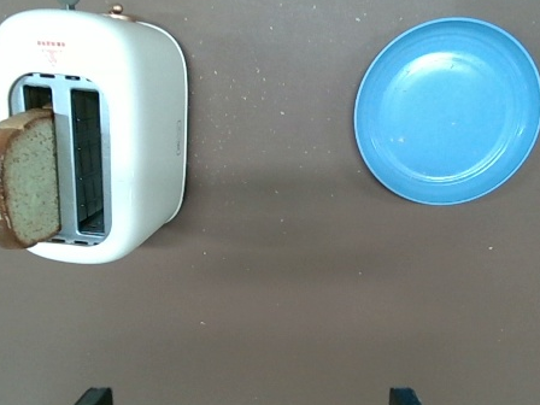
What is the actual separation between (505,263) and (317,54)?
0.337 metres

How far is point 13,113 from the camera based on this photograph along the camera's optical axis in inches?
15.93

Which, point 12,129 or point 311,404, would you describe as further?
point 311,404

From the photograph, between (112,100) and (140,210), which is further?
(140,210)

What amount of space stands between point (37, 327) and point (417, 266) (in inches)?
20.54

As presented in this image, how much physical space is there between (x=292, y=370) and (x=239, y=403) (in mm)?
95

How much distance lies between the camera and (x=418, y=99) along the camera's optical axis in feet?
1.685

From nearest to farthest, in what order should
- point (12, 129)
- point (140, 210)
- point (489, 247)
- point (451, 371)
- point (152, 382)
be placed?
point (12, 129) → point (140, 210) → point (489, 247) → point (451, 371) → point (152, 382)

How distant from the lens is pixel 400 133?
1.722ft

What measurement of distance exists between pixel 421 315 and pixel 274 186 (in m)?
0.252

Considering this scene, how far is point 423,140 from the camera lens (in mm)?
524

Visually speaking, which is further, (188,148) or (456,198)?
(188,148)

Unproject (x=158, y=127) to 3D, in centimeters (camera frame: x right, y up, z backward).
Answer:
(-10.6, 7.1, -45.0)

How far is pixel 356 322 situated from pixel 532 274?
0.737ft

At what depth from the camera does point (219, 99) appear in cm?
54.2

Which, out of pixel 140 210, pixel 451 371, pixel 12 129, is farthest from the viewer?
pixel 451 371

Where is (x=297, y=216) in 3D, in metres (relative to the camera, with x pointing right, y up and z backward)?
(0.033, -0.017, -0.570)

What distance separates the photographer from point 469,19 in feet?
1.544

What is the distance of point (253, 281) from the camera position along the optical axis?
59.9cm

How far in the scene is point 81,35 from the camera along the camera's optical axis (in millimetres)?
381

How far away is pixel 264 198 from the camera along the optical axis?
1.862ft

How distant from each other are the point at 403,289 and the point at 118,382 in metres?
0.421

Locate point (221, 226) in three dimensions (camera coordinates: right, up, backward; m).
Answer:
(-0.060, -0.030, -0.583)
